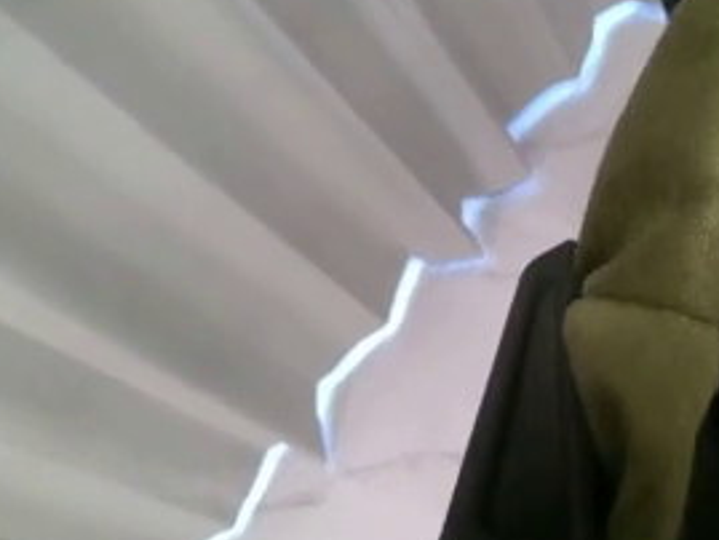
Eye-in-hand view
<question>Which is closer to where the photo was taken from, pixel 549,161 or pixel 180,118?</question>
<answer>Closer: pixel 180,118</answer>
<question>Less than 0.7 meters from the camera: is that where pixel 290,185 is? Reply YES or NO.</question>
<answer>NO</answer>
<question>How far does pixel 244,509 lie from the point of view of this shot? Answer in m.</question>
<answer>Its depth is about 1.46 meters.</answer>
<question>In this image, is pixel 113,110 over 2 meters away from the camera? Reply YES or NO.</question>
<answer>NO</answer>
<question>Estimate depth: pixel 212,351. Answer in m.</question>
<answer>Pixel 212,351 sits about 1.31 meters away.</answer>
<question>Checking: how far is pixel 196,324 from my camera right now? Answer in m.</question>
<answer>Around 1.29 meters.</answer>
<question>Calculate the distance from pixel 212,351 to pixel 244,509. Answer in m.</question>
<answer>Around 0.31 meters, point to point.</answer>
